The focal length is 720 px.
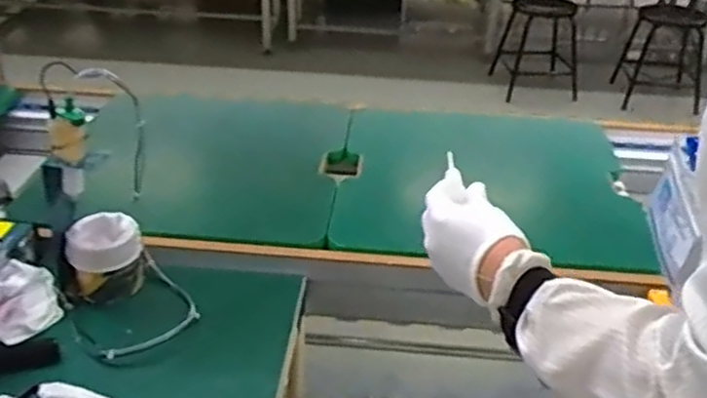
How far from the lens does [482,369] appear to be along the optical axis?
1465 mm

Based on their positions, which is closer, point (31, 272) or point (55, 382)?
point (55, 382)

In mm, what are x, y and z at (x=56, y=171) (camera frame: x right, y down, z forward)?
(-384, -36, 928)

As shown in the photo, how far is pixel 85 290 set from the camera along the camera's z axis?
39.39 inches

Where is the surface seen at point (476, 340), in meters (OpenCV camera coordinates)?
(0.252, 0.290, 1.468)

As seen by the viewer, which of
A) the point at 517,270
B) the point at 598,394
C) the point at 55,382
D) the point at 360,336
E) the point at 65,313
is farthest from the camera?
the point at 360,336

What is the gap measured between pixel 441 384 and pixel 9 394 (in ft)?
2.914

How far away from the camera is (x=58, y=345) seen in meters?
0.915

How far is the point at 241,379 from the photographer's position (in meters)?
0.882

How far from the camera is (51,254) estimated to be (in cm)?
101.6

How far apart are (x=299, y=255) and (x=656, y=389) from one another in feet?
2.097

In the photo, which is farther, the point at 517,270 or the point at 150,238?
the point at 150,238

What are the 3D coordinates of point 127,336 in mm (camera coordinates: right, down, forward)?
(-299, 180, 945)

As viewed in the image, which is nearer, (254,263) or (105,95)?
(254,263)

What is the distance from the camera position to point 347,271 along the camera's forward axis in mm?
1051

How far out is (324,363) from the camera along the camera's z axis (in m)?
1.523

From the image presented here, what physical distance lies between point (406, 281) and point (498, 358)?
0.510m

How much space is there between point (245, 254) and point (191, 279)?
87mm

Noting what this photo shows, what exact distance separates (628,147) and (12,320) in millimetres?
1164

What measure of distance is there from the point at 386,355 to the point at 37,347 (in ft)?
2.540

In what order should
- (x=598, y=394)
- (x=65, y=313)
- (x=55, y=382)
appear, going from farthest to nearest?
(x=65, y=313), (x=55, y=382), (x=598, y=394)

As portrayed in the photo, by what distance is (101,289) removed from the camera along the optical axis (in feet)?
3.290

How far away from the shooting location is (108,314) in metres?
0.996
